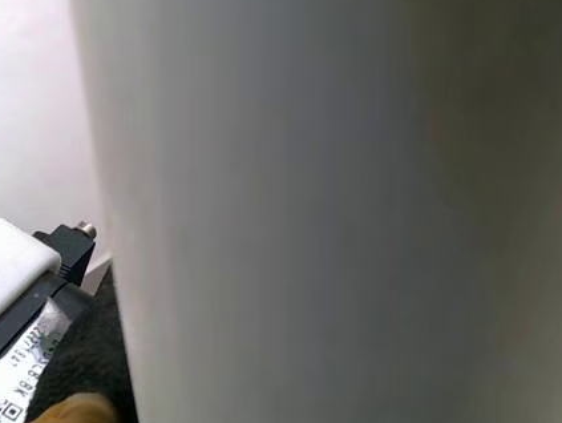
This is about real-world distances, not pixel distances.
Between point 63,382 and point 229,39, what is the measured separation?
4.6 cm

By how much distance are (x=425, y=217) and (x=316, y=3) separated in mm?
21

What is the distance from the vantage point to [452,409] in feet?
0.19

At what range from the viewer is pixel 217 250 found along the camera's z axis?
2.06 inches

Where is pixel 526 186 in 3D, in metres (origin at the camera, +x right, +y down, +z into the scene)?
(0.021, -0.002, 0.048)

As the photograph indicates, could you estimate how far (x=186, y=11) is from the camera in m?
0.04

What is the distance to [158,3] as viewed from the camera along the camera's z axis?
0.148 feet

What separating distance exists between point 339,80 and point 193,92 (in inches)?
0.50

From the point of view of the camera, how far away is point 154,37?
4.6cm

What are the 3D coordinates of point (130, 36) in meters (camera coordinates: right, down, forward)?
(-0.014, -0.016, 0.047)

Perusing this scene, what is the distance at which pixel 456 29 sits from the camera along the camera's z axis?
4.3 cm

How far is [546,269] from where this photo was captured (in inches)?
2.07

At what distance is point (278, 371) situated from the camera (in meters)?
0.06

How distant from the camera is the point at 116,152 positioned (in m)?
0.05

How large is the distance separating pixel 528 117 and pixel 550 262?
0.60 inches

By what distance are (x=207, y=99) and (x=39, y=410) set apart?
0.141 ft

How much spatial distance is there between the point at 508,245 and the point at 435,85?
1.7cm

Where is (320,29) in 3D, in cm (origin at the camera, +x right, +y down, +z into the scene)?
(0.3, -1.5, 4.3)
